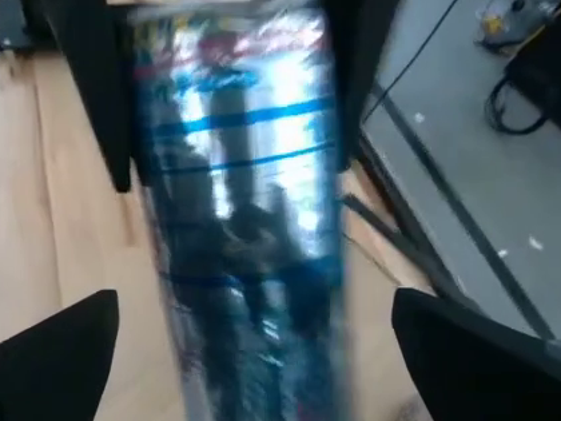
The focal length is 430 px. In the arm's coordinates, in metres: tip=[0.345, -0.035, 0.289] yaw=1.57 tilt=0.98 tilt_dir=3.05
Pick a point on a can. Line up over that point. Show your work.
Can: pixel (243, 241)
Going straight down, the gripper lands at: (261, 303)
Error right in the picture ≈ -0.007 m
Error up in the picture ≈ 0.006 m
Picture right, in the arm's axes = (cos(yaw), sin(yaw)) = (cos(1.57), sin(1.57)) = (0.001, 1.000)
Picture up, in the arm's axes = (-sin(yaw), cos(yaw)) = (-1.000, 0.001)
Move = error right × picture right + error up × picture up = -0.007 × (0.001, 1.000) + 0.006 × (-1.000, 0.001) = (-0.006, -0.007) m
Goal = tip + move = (0.345, -0.035) + (-0.006, -0.007) = (0.339, -0.042) m
Length of the move = √((-0.006)² + (-0.007)²) = 0.009 m
Lined up already (within 0.02 m)? 0.009 < 0.02, so yes
